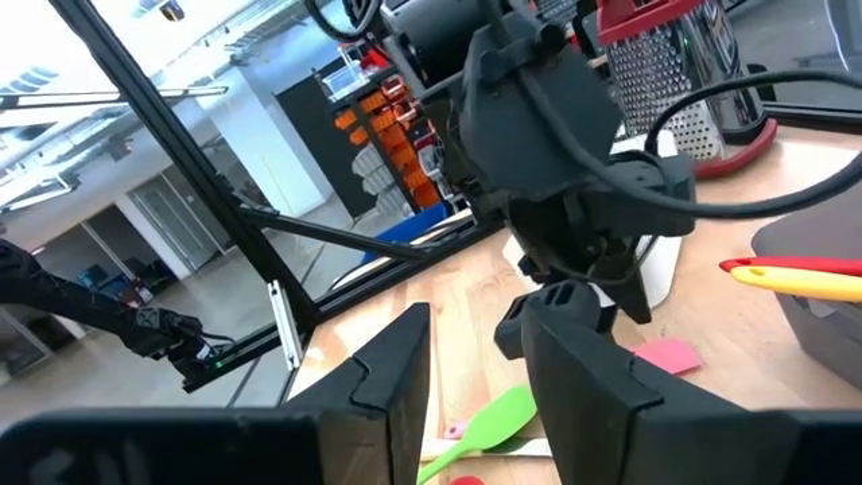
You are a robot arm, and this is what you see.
If a plan requires the cream-handled knife @ (519,446) to be right of the gripper in the camera view, is that requirement met? Return JSON.
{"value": "yes"}
If an editor dragged the two together until they overlapped, respecting occlusion by depth, which of the cream-handled knife @ (519,446) or the red spoon @ (830,264) would stay fully visible? Return JSON.
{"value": "the red spoon"}
If a pan meant to centre the red spoon @ (830,264) went the wrong way, which edge of the view would the red spoon @ (830,264) drift toward, right or left? Return JSON.
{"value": "right"}
If I tell a helper to swap the red spoon @ (830,264) with the cream-handled knife @ (519,446), in which direction would they carry the red spoon @ (830,264) across the image, left or right? Return JSON.
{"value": "left"}
If someone said the red spoon @ (830,264) is nearer the camera than the cream-handled knife @ (519,446), would they be wrong or right? Return JSON.
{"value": "right"}
